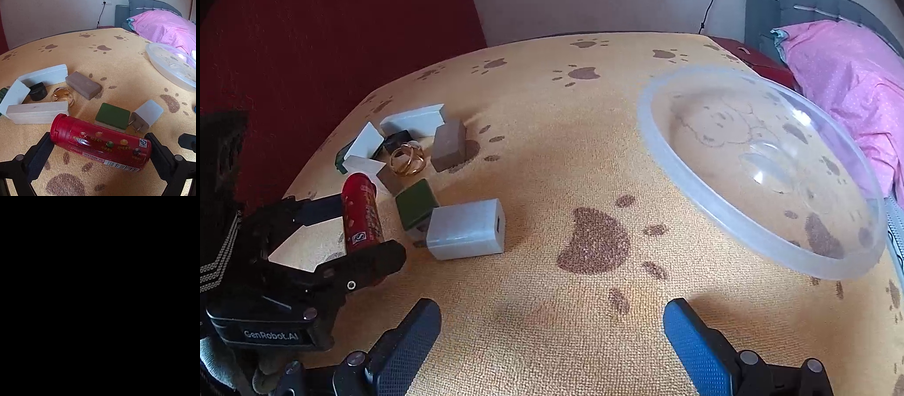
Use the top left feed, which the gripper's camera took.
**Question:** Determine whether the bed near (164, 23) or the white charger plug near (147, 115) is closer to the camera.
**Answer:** white charger plug

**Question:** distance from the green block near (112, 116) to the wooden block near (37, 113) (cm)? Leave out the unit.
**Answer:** 9.2

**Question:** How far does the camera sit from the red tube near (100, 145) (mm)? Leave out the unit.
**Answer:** 87

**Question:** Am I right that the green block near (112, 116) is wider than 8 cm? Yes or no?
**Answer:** no

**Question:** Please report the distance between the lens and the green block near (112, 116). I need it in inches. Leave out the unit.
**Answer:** 5.5

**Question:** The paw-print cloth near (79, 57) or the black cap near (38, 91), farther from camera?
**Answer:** paw-print cloth

